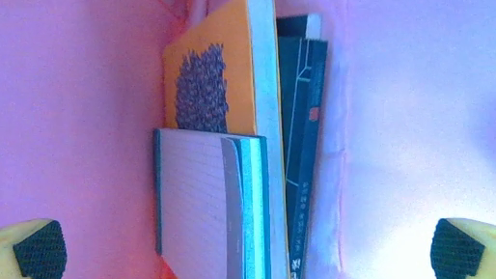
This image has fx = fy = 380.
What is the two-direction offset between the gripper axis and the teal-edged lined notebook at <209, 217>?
Go 0.8 inches left and 2.8 inches down.

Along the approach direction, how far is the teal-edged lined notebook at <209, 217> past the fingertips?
That'd be 3.2 inches.

